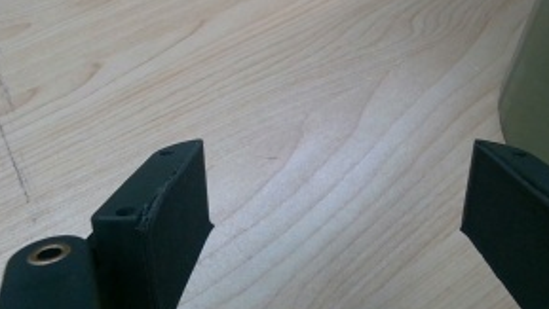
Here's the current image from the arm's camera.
how far is the point at <209, 103> from the point at <42, 281> in real life
Reply in plain English. Measured in 3D, the distance from the point at <42, 281> to the point at <209, 103> is 6.0 inches.
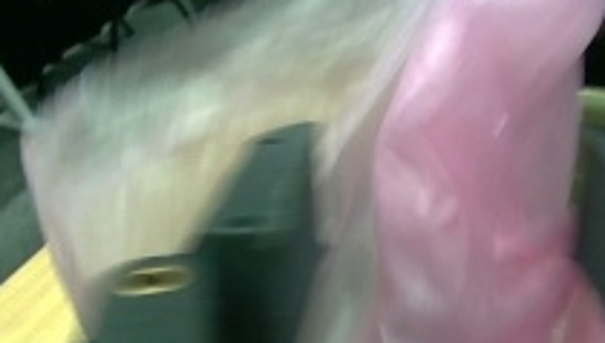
how far is the point at <525, 1> from the point at <514, 292> in real life
Reply in plain English. Measured in 3D, the distance from the point at <514, 292> to the point at <525, 1> is 1.9 inches.
